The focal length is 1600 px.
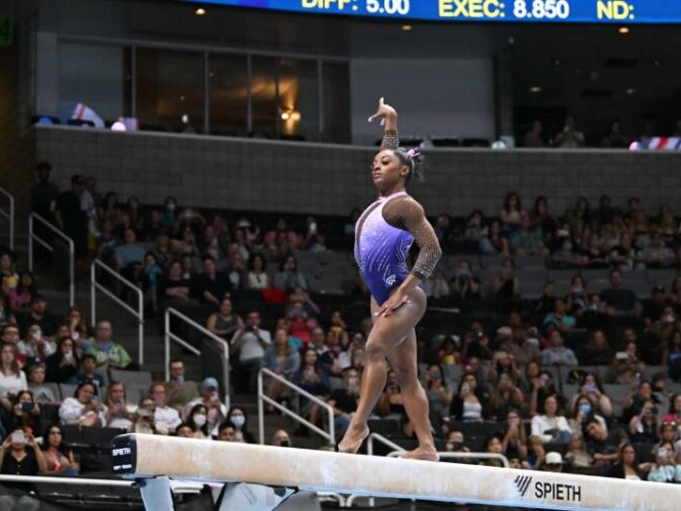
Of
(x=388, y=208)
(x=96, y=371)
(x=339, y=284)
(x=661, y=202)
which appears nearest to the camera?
(x=388, y=208)

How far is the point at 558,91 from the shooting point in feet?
92.0

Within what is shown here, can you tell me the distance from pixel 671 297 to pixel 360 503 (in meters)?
8.06

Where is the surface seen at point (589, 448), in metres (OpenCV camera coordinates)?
(2.55, 1.97, 16.39)

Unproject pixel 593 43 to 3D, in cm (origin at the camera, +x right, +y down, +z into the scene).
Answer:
(398, -333, 2524)

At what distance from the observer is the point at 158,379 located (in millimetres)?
17826

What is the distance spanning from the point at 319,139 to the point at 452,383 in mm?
8583

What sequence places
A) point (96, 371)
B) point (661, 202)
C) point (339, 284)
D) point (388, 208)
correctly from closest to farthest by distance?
1. point (388, 208)
2. point (96, 371)
3. point (339, 284)
4. point (661, 202)

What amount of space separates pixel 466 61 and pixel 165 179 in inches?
215

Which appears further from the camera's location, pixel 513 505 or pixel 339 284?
pixel 339 284

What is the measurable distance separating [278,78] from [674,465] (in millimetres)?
11915

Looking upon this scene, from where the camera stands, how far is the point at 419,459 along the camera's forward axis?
8.82 meters

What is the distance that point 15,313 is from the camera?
1697cm

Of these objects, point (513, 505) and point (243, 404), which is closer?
point (513, 505)

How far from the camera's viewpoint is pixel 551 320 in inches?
798

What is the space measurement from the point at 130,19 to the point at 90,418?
10794 mm

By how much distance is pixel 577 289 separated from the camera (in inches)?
834

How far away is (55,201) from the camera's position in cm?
2050

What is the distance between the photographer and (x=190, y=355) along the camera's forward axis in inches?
730

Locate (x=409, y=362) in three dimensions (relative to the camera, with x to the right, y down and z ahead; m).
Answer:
(0.39, 0.59, 8.91)

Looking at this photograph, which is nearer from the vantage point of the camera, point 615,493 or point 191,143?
point 615,493

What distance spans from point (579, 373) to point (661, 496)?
383 inches

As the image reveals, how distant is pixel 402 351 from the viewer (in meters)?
8.89
